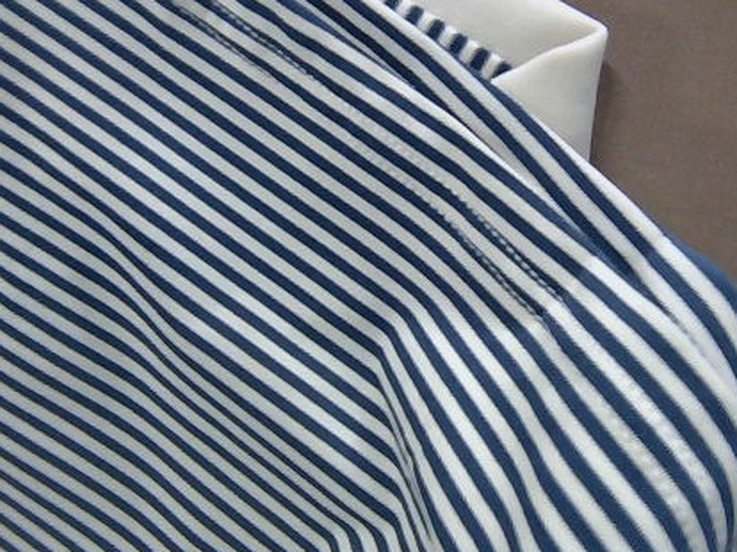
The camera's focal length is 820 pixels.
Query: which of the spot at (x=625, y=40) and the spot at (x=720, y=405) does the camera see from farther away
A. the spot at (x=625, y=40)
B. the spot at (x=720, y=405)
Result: A
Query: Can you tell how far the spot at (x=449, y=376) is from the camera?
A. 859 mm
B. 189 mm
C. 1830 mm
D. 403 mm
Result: B
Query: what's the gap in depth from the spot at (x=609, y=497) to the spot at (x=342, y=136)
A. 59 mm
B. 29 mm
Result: A
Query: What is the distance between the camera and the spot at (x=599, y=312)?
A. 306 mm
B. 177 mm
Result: B
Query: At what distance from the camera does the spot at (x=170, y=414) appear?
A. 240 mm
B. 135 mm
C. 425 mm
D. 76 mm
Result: A
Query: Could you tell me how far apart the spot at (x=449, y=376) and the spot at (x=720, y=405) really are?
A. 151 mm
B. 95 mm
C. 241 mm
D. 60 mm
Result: D
